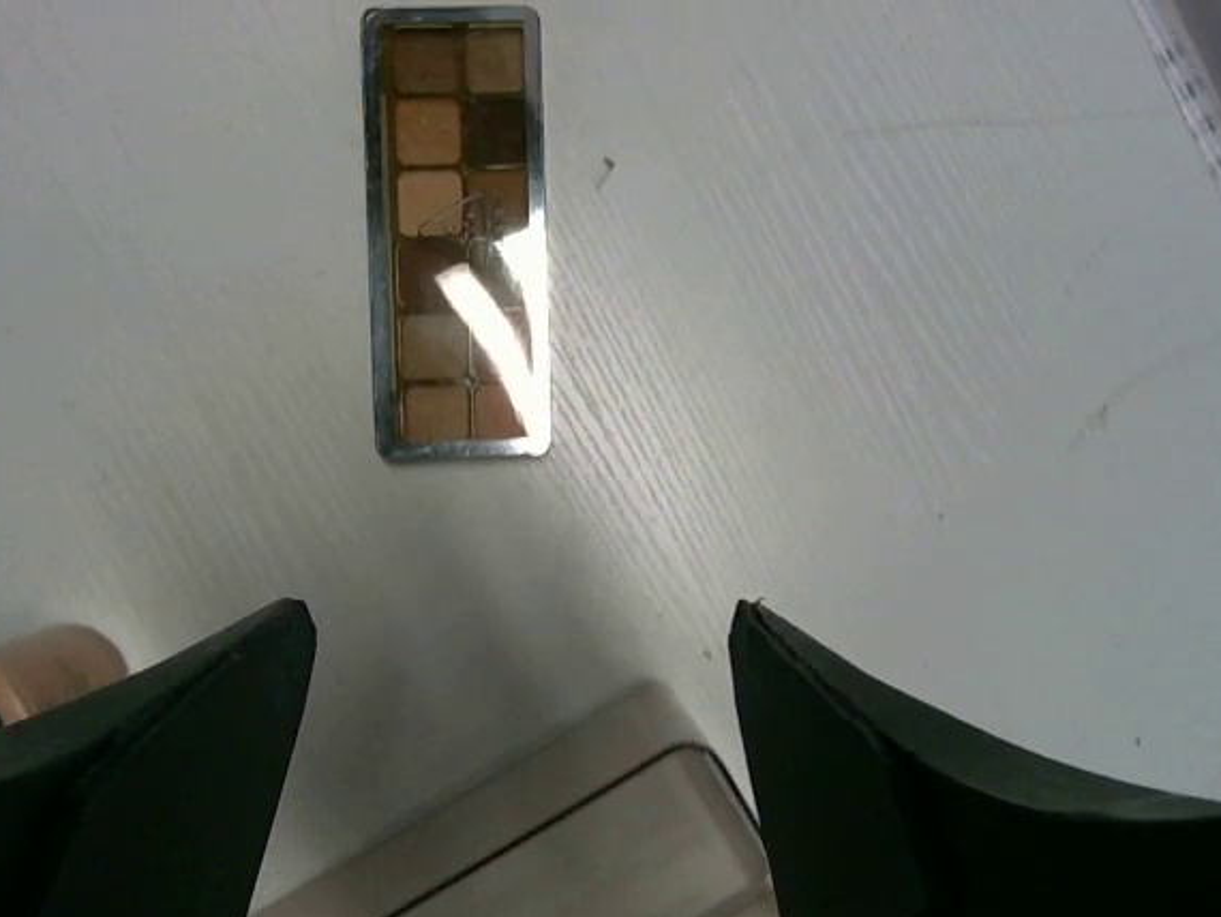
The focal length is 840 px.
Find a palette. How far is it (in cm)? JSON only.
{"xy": [453, 73], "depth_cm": 24.7}
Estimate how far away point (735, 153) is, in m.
0.255
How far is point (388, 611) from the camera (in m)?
0.258
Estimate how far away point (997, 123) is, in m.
0.259
